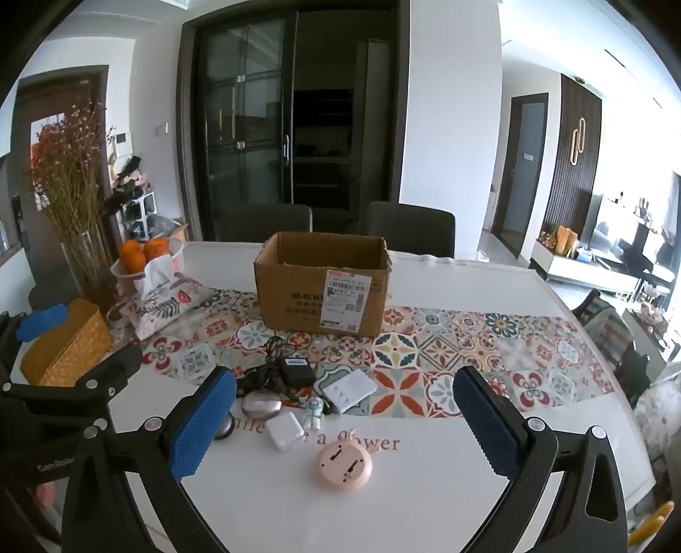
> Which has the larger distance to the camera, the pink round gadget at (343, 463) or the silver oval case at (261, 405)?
silver oval case
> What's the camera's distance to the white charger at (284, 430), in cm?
31.3
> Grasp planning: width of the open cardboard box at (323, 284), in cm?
23.3
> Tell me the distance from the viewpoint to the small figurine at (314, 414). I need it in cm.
34.8
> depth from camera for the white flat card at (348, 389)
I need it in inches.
15.4
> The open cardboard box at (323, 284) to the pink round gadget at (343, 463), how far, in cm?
28.2
